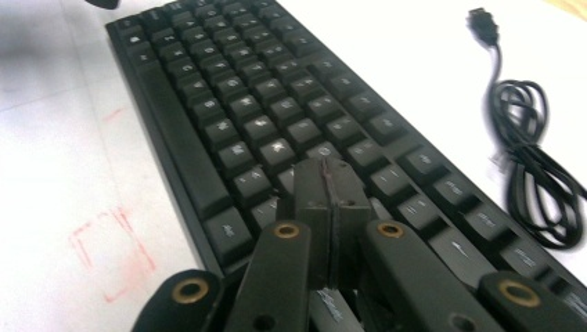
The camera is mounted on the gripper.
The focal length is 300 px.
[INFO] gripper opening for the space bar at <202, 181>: 1.6 centimeters
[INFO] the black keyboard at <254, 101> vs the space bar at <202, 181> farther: the black keyboard
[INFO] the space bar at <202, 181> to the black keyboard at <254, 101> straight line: 5.6 centimeters
